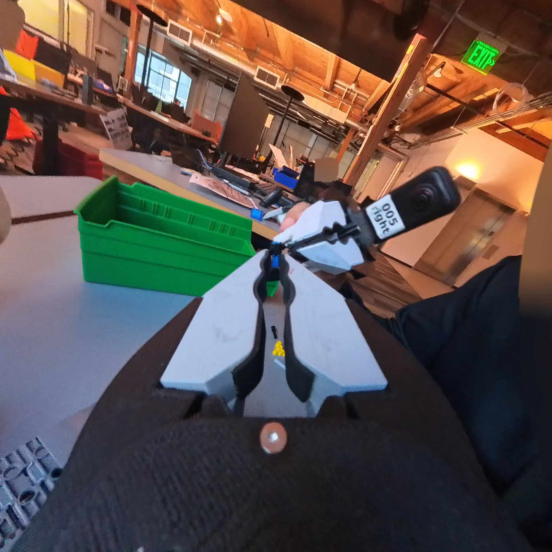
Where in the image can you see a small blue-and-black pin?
(275, 259)

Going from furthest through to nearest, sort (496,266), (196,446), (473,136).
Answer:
(473,136)
(496,266)
(196,446)

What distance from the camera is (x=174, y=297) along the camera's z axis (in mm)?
365

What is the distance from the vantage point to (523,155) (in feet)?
14.014

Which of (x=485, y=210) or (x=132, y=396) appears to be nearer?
(x=132, y=396)

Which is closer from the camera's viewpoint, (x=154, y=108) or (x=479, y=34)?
(x=479, y=34)

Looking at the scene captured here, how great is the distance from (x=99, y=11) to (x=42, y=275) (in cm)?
793.0

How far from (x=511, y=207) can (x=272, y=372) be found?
6.671 metres

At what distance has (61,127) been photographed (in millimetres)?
3526

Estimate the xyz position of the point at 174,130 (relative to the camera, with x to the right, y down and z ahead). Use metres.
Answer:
(-1.300, -1.870, 2.980)

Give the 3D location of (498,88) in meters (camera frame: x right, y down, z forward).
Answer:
(3.040, -2.550, 3.157)

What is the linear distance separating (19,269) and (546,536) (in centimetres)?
60.5

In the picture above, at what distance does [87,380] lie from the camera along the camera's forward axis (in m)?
0.216

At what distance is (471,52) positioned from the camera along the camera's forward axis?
2.783m

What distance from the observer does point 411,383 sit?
2.54 inches

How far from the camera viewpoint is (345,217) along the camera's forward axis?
8.74 inches

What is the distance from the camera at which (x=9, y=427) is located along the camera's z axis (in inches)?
6.67

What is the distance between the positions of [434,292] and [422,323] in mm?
5194
